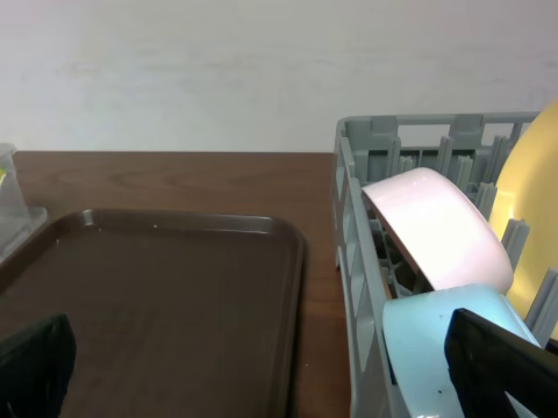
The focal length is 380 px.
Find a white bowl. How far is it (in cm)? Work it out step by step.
Position in the image: (437, 228)
Endpoints: (406, 259), (478, 211)
Size in the image = √((478 − 406)² + (259 − 211)²) = 87 px
Real size ≈ 5.2 cm
Distance from the camera = focal length × real size ÷ size in the image = 380 × 5.2 ÷ 87 = 22.7 cm
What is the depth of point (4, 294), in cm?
35.5
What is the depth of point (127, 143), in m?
0.651
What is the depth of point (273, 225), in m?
0.413
